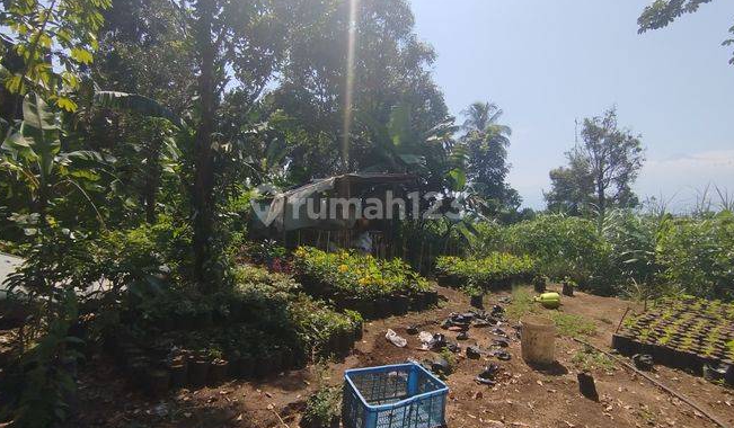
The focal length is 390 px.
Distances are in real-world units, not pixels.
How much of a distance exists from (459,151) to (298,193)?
6.06m

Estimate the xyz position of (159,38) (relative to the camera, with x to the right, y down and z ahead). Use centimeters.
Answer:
(-868, -733, 1582)

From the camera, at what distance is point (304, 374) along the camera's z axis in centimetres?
464

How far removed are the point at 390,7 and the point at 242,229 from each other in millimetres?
13284

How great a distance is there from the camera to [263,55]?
921cm

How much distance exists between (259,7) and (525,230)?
40.6 ft

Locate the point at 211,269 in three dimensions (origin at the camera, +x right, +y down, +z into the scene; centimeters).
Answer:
(-243, 87, 601)

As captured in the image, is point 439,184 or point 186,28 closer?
point 186,28

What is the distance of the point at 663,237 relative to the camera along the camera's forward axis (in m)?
11.2

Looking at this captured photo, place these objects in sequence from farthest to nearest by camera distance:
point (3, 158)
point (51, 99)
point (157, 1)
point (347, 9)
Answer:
point (347, 9) > point (157, 1) > point (51, 99) > point (3, 158)

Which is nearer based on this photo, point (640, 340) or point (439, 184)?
point (640, 340)

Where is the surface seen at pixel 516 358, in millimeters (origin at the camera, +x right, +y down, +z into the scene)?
(2106, 2034, 5558)

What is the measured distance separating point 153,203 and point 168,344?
17.3 ft

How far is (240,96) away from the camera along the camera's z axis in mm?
6707

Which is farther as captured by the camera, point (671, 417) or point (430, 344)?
point (430, 344)

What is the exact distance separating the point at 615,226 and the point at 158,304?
44.4 ft

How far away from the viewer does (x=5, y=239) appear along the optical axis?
342 centimetres

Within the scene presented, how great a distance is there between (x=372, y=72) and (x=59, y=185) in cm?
1658

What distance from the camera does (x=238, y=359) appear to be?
4.38 meters

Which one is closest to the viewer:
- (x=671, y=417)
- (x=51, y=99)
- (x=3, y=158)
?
(x=3, y=158)

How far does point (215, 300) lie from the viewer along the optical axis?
5.26 m

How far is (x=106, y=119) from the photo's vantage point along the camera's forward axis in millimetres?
11826

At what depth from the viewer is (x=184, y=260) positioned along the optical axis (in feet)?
20.0
